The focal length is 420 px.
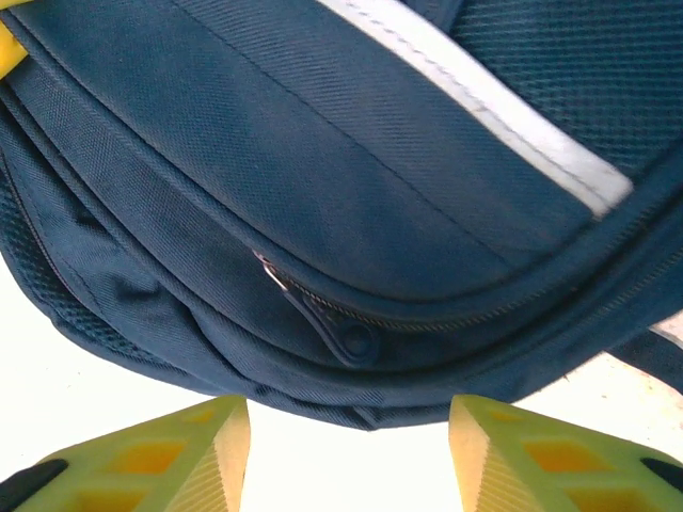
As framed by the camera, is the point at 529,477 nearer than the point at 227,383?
Yes

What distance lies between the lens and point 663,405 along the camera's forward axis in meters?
0.217

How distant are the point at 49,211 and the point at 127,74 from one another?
0.242ft

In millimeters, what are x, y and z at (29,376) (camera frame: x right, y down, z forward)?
(-181, 67, 239)

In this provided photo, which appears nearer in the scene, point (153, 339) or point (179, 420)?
point (179, 420)

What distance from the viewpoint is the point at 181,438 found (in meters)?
0.070

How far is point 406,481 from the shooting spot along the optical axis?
0.226m

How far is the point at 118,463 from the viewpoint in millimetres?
67

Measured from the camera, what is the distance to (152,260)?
140 millimetres

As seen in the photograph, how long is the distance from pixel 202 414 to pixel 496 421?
55 mm

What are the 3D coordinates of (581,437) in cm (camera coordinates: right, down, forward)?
(4.0, 3.0, 6.9)

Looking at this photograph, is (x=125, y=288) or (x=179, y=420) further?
(x=125, y=288)

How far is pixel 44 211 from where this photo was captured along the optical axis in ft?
0.524

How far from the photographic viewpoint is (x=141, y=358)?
0.180m

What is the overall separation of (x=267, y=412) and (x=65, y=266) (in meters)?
0.125

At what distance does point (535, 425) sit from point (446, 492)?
0.181 metres

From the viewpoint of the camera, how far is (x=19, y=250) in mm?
179
